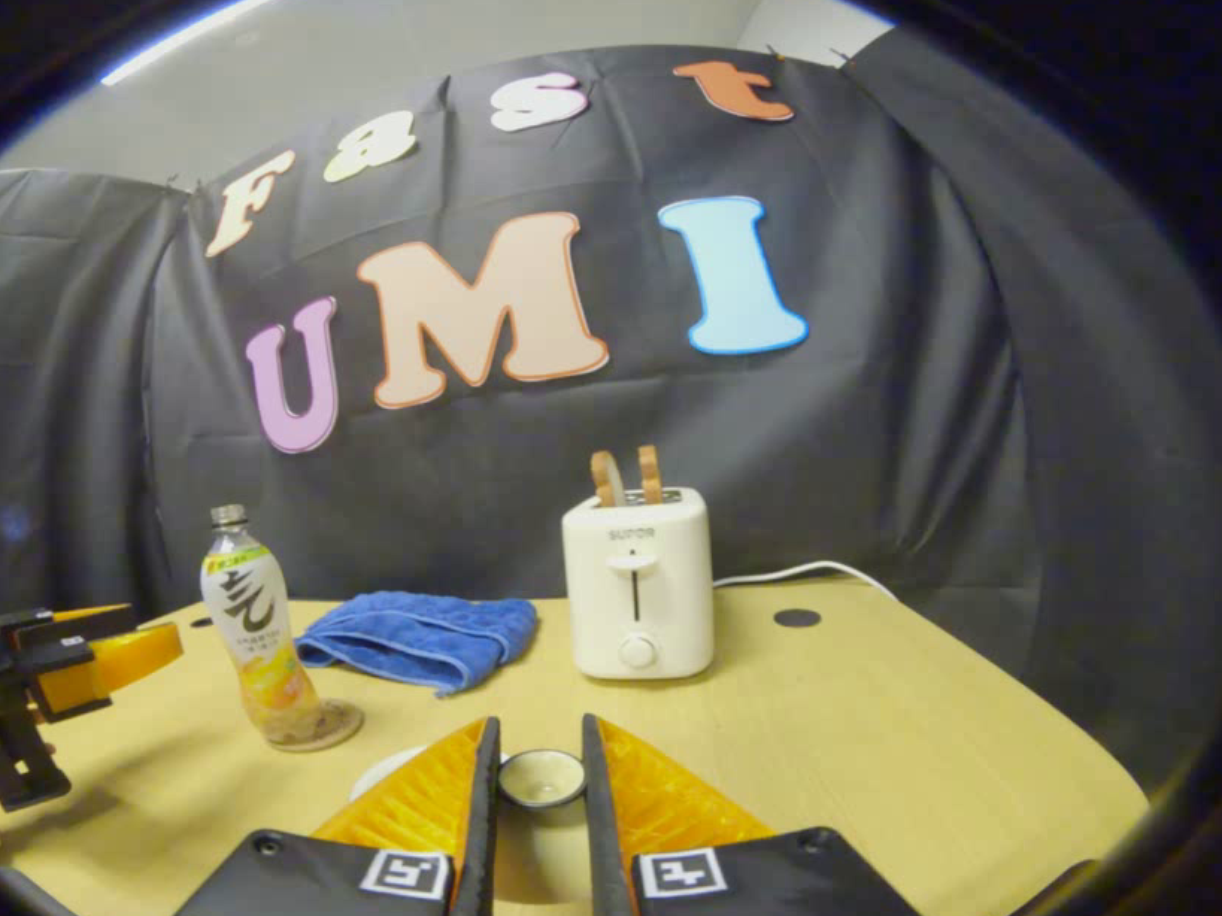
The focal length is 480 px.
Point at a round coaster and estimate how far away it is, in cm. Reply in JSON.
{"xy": [343, 716], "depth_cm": 37.4}
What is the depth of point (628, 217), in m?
0.62
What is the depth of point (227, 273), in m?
0.79
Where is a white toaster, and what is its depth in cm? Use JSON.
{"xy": [642, 542], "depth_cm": 39.6}
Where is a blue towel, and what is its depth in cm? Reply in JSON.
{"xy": [417, 639], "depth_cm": 48.2}
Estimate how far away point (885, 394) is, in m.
0.50
